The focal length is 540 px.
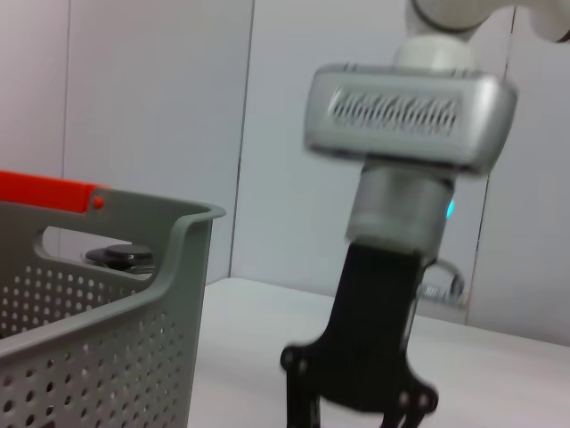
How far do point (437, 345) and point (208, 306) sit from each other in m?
0.305

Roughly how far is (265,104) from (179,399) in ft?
1.991

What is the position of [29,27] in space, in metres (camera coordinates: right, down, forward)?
(-0.221, -0.169, 0.486)

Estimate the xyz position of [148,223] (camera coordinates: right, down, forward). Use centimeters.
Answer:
(-9.4, 0.5, 39.1)

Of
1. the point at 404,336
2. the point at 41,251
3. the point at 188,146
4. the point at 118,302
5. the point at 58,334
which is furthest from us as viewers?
the point at 188,146

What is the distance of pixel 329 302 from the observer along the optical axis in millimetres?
823

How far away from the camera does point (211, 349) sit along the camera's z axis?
23.65 inches

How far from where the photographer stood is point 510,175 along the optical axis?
0.770 meters

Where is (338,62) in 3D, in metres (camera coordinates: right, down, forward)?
(0.090, -0.233, 0.823)

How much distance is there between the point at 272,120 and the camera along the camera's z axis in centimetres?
86.5

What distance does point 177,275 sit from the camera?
29.9cm

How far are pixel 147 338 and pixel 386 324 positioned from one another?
0.137 meters

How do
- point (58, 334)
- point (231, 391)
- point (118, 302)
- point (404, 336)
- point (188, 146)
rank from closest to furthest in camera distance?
point (58, 334) < point (118, 302) < point (404, 336) < point (231, 391) < point (188, 146)

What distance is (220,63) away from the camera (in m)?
0.785

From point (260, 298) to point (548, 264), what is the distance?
409mm

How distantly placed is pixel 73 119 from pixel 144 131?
114mm

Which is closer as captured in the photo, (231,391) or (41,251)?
(41,251)

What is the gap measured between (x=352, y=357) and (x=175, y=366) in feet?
0.344

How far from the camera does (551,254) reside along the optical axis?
0.763 meters

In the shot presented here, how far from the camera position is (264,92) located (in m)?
0.862

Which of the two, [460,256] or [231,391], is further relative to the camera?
[460,256]

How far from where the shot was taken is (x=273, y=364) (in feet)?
1.892

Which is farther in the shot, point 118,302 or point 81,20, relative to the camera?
point 81,20
